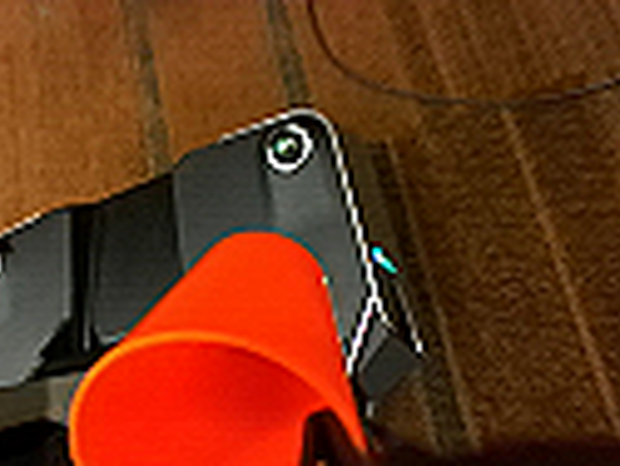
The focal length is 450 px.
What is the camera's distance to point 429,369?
71.1 centimetres

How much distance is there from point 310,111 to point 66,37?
904 mm

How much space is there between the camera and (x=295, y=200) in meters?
0.504

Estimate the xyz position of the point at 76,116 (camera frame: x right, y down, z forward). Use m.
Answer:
(-0.561, -0.282, 1.035)

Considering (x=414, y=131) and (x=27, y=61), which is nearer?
(x=414, y=131)

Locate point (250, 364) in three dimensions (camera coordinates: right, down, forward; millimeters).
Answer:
(-23, 51, 171)

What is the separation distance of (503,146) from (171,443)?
70.1 cm

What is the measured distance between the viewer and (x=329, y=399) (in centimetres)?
11.5

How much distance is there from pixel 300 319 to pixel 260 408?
0.154 feet

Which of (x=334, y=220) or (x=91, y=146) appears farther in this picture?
(x=91, y=146)

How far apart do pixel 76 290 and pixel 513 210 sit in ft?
2.146

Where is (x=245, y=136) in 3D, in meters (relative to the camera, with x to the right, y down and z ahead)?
(-0.081, -0.121, 0.555)

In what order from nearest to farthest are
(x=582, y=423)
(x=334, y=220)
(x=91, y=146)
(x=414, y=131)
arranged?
1. (x=334, y=220)
2. (x=582, y=423)
3. (x=414, y=131)
4. (x=91, y=146)

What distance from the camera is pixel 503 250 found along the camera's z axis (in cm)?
70.1

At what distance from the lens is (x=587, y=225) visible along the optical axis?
67.4 centimetres

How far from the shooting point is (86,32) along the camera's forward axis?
1061mm

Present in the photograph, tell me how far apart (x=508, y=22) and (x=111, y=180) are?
0.823m

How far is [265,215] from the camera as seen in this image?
0.514 metres

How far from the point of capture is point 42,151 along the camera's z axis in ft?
3.472

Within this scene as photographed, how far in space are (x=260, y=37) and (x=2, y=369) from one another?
29.25 inches

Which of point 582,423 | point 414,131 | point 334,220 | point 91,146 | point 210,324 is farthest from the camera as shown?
point 91,146

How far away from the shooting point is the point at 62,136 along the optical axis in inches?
41.05

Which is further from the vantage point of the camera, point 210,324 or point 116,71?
point 116,71
